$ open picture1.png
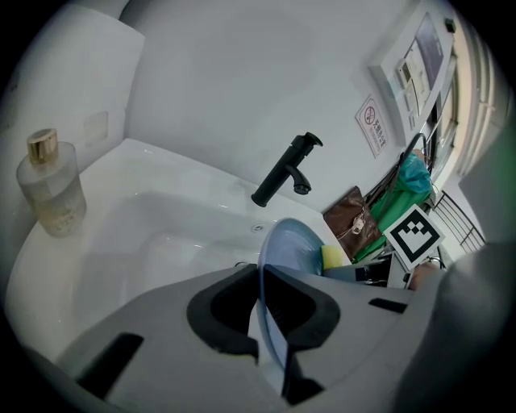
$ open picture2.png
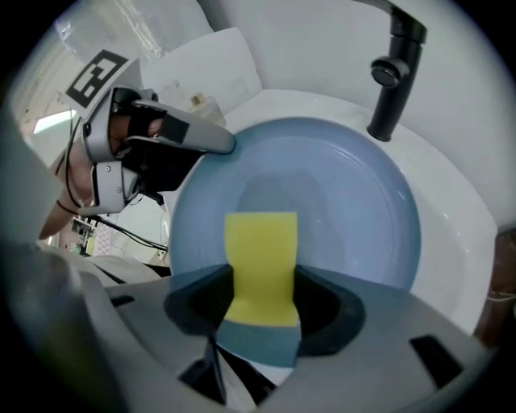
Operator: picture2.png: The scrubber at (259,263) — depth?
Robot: about 0.091 meters
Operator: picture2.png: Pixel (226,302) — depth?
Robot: about 0.079 meters
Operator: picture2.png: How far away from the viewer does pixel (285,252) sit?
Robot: about 0.091 meters
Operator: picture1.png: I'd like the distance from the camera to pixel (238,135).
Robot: about 0.274 meters
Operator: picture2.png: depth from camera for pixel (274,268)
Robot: about 0.089 meters
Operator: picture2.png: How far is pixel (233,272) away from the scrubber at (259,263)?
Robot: about 0.024 meters
